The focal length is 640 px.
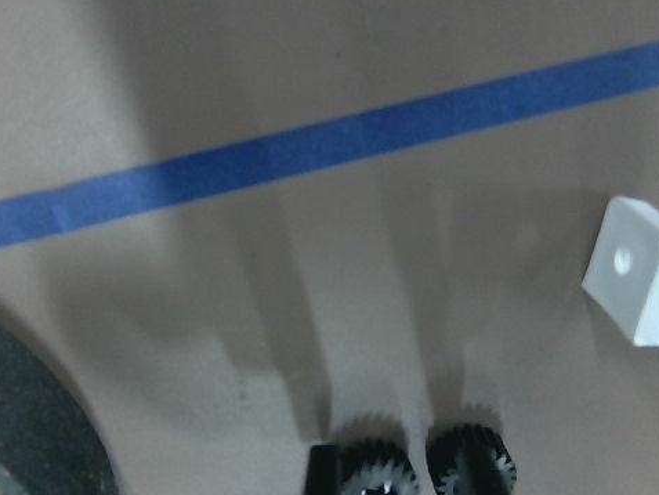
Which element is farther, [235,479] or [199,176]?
[235,479]

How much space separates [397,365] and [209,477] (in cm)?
5.7

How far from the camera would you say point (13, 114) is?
12.8cm

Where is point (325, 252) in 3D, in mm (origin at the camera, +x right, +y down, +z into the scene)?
(-1, 1, 146)

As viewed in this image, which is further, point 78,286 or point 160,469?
point 160,469

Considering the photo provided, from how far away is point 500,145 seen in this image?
14.1 cm

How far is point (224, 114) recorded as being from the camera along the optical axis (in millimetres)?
132

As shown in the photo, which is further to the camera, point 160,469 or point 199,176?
point 160,469

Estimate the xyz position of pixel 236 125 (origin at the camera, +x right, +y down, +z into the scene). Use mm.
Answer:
(-19, -25, 133)

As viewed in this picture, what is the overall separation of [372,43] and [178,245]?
59mm

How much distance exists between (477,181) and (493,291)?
28mm

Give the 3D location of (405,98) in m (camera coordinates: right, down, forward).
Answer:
(0.016, -0.031, 0.135)

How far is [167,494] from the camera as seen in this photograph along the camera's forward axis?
6.55 inches

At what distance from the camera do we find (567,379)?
0.167 m

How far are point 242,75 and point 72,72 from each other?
0.107 feet

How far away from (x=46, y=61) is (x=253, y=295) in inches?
2.51

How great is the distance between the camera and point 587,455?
0.177 meters

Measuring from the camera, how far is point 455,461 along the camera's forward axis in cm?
15.9

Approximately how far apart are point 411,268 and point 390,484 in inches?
2.10

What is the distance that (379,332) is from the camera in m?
0.155

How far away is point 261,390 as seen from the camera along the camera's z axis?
0.518ft
